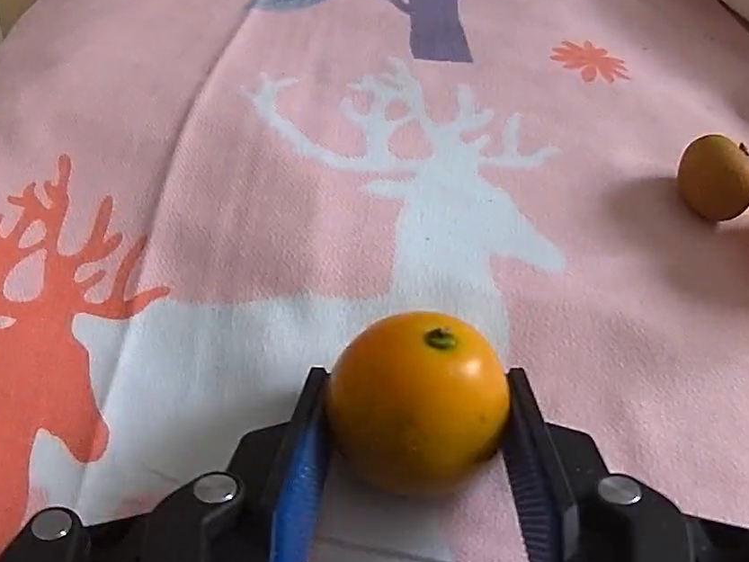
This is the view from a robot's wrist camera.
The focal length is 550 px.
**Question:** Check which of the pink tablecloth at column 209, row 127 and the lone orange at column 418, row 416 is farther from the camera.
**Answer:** The pink tablecloth sits farther back.

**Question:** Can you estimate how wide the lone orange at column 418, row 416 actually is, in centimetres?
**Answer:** roughly 3.6 centimetres

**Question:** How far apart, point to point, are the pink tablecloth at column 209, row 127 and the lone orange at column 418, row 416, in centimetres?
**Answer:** 12.9 centimetres or so.

